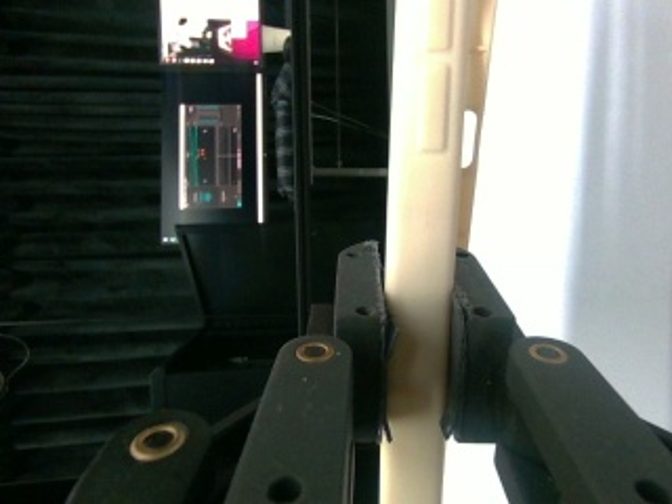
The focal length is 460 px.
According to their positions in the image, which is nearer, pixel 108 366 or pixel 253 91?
pixel 253 91

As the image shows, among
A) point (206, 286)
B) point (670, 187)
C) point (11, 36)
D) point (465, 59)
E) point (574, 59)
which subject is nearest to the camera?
point (465, 59)

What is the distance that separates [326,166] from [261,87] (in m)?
0.411

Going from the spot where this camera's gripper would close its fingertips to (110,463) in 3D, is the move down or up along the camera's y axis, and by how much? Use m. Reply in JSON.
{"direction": "down", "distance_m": 0.018}

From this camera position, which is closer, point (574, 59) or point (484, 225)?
point (574, 59)

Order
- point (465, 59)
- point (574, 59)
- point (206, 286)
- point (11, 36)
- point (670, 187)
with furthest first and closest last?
point (11, 36)
point (206, 286)
point (574, 59)
point (670, 187)
point (465, 59)

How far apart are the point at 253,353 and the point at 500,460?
1.743 metres

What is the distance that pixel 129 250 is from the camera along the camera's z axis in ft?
6.482

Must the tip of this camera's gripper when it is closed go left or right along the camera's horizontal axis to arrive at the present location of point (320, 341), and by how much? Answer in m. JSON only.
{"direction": "left", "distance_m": 0.019}

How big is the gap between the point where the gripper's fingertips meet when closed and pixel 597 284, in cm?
11.3

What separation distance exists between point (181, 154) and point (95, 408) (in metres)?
1.156

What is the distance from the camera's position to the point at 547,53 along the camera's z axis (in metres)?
0.209

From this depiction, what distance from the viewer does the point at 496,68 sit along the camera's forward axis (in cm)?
25.9

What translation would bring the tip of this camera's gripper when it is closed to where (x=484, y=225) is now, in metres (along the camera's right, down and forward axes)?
(0.077, -0.024, 0.170)

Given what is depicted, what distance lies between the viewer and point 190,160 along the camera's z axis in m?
1.690

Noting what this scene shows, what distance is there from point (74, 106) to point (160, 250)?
69.4 centimetres

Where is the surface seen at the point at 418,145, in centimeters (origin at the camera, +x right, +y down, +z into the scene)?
(1.5, -1.9, 8.1)

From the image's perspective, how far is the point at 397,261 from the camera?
3.30 inches

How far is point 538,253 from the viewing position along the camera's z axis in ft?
0.732

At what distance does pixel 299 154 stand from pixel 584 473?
1.223 m

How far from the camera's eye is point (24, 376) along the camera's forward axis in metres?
1.967

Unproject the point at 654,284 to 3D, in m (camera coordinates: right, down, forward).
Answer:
(0.111, 0.011, 0.151)

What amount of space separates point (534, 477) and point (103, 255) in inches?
84.85

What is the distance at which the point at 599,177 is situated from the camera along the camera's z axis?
17.7cm

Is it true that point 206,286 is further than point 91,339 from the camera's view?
No

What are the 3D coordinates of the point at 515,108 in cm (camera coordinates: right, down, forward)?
(9.7, -7.7, 23.9)

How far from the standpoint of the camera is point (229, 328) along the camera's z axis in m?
1.736
